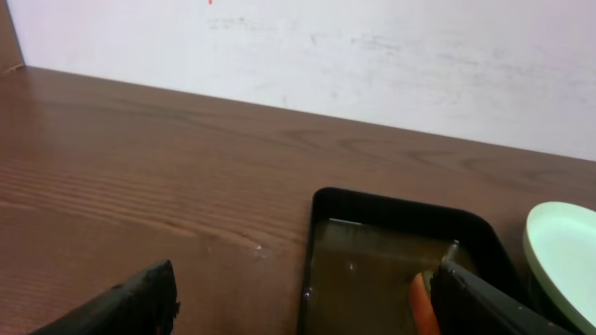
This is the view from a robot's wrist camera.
Which way must you shift to be aligned with the pale plate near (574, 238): left or right?
Right
What's the distance from my viewpoint to the pale plate?
35.4 centimeters
